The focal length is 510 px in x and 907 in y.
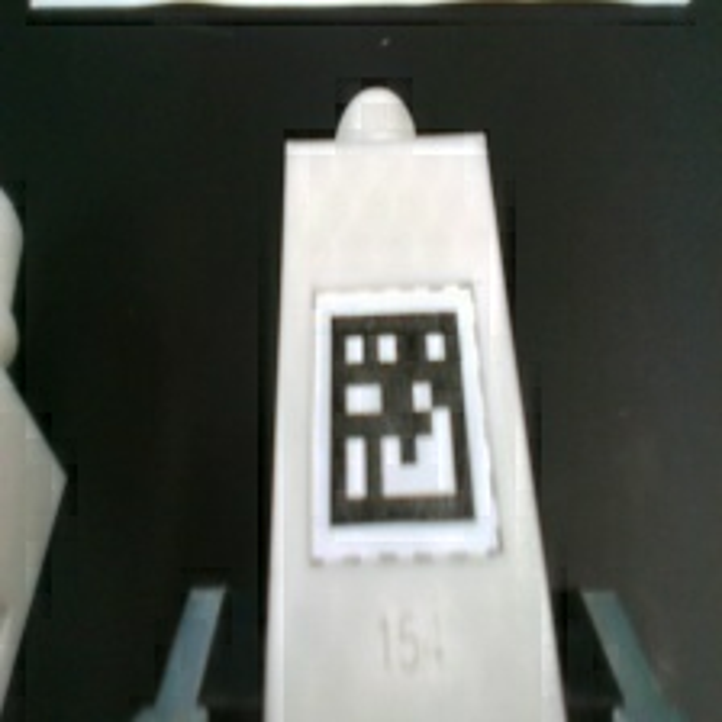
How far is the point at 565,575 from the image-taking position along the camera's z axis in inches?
4.26

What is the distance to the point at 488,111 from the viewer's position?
0.15 meters

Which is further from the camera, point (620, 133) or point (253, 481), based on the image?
point (620, 133)

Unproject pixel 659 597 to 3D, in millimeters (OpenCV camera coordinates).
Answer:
(62, 29, 107)

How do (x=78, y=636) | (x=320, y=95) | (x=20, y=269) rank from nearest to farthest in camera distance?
(x=78, y=636) → (x=20, y=269) → (x=320, y=95)

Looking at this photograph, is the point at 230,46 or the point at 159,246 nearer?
the point at 159,246

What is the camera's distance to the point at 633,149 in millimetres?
148

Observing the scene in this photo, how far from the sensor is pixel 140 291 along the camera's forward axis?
129 mm

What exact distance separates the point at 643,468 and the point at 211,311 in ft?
0.34

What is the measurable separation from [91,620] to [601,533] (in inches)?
4.23

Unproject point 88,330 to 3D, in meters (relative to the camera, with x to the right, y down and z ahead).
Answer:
(-0.068, -0.003, 0.125)

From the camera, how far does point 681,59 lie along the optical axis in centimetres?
16.1

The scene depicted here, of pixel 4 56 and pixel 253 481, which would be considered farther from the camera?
pixel 4 56

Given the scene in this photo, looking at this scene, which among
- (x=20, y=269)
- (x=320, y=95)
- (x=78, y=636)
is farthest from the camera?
(x=320, y=95)

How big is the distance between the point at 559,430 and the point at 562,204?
4.1cm

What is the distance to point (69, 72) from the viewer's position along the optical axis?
154 millimetres

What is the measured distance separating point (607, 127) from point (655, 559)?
7.5 cm

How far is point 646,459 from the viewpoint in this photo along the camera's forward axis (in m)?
0.12

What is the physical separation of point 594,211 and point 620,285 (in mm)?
15

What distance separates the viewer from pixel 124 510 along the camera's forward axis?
0.363 ft

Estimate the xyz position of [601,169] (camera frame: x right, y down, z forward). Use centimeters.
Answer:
(6.7, -3.0, 14.5)

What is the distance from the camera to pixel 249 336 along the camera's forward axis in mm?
125
